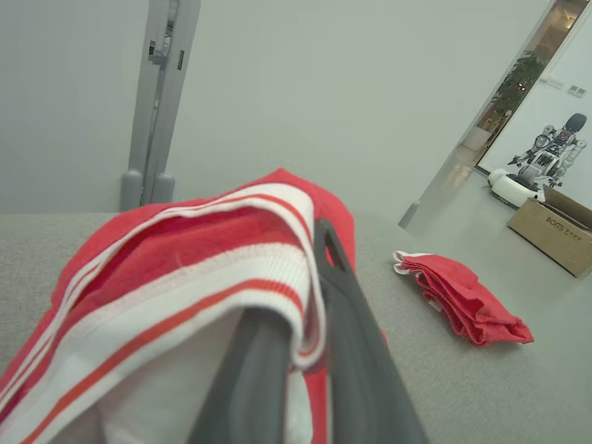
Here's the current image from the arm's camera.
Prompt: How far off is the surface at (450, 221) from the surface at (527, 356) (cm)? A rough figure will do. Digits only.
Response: 177

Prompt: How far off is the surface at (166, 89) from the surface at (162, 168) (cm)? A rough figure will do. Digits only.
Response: 18

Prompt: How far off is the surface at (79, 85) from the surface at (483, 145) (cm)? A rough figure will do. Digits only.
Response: 472

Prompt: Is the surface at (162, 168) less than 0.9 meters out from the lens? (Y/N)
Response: Y

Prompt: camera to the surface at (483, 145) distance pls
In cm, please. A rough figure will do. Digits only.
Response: 408

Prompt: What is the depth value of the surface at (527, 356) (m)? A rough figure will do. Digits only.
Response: 0.43

